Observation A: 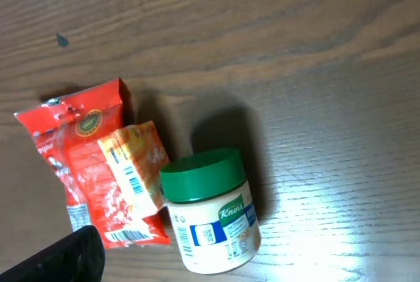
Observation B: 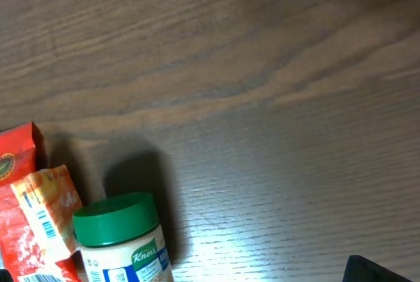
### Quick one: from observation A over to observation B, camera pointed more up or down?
up

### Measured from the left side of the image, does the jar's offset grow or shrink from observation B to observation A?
grow

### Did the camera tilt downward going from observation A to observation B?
no

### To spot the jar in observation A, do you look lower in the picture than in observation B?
no

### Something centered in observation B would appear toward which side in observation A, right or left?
right

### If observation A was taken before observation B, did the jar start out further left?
no

